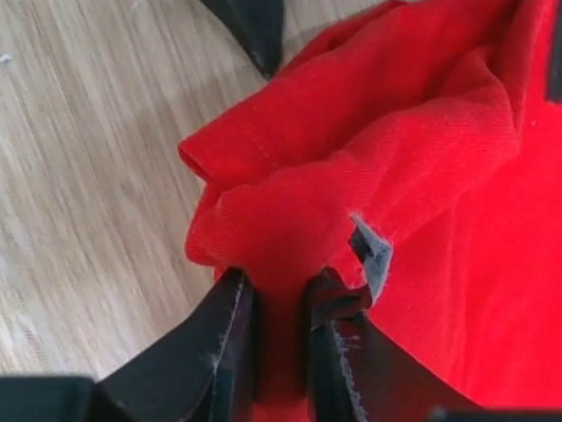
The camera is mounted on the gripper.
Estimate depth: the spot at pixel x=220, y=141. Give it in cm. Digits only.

14.6

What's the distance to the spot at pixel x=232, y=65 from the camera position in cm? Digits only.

22.5

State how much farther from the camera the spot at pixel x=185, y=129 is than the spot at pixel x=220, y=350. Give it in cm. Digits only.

12.4

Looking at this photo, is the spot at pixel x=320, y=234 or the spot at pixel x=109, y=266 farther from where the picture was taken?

spot at pixel x=109, y=266

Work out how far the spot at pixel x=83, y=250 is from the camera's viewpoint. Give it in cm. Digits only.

21.5

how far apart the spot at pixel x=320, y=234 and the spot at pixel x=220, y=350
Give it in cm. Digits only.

4.1

